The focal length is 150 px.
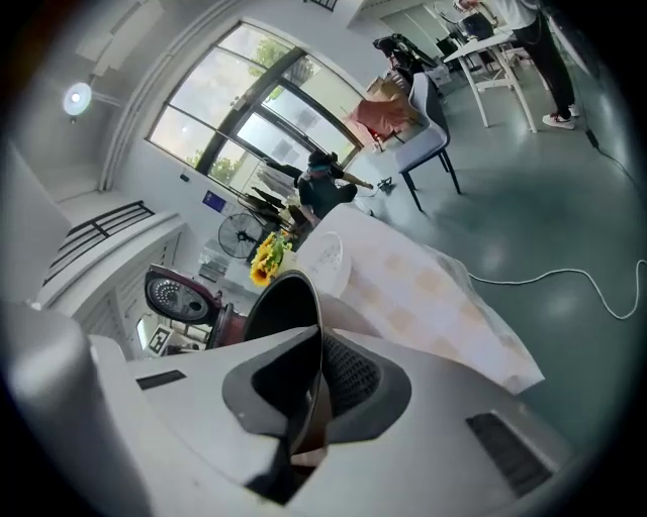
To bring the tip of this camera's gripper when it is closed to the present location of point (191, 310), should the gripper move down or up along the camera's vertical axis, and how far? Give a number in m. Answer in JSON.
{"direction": "down", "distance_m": 0.153}

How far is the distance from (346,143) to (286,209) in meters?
2.068

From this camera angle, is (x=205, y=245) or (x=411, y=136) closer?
(x=411, y=136)

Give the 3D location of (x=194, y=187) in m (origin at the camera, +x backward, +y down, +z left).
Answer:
(-2.468, -1.435, 2.675)

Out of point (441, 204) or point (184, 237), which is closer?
point (441, 204)

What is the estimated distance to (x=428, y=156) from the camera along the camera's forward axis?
732 mm

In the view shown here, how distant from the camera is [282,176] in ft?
8.459

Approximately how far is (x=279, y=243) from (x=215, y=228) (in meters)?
3.348

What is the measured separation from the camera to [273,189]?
9.416 ft

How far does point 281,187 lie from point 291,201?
0.397 metres

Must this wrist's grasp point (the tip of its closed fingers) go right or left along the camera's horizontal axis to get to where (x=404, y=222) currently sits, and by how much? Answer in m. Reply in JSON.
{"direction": "right", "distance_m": 0.701}

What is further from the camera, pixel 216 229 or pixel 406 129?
pixel 216 229

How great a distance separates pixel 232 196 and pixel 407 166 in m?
3.172

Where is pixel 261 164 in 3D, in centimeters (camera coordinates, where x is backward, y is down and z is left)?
(-274.4, -189.5, 127.2)

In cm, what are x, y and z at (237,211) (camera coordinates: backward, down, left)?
(-291.9, -94.4, 181.9)

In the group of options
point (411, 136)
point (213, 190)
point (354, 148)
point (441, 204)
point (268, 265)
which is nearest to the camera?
point (268, 265)

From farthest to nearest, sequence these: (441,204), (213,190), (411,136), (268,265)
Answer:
(213,190) → (411,136) → (441,204) → (268,265)

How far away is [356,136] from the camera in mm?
2929

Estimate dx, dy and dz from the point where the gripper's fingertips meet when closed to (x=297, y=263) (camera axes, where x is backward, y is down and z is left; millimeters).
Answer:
(-441, -28, 86)

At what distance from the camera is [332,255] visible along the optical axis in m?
0.425

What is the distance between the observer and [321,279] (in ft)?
1.338

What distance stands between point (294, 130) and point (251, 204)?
1.838 meters

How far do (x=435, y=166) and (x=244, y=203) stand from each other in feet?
10.681

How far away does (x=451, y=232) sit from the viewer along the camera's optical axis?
82.2 cm

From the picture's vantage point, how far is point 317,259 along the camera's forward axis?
0.475 meters

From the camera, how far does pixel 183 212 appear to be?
8.508 feet

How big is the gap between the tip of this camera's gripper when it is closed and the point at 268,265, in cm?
40.6
